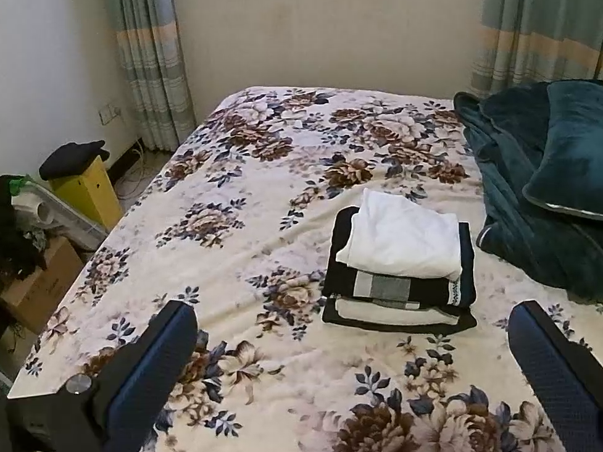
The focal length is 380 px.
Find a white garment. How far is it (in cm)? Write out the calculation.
Pixel: (400, 239)
Endpoints: (352, 226), (460, 252)
Size in pixels = sqrt((460 - 352)^2 + (252 - 226)^2) = 111 px
Physical size ≈ 21.9 cm
Distance from the camera = focal length * physical size / size in pixels = 380 * 21.9 / 111 = 75.0 cm
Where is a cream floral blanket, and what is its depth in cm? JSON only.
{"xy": [304, 445], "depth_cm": 52.4}
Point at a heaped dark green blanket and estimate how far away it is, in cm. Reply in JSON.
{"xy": [602, 261], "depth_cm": 72.8}
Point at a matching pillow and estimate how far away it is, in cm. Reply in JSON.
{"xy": [595, 171], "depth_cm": 77.7}
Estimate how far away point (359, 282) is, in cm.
70.5
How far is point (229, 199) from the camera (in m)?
1.02
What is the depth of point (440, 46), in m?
1.61
